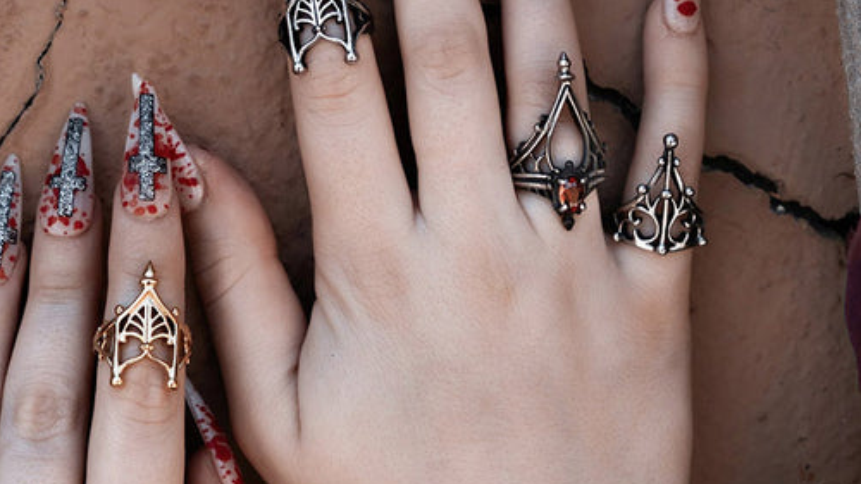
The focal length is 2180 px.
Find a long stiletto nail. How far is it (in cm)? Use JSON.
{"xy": [155, 159], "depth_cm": 40.8}
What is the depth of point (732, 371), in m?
0.45
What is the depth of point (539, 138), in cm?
40.8
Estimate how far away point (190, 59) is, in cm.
43.5
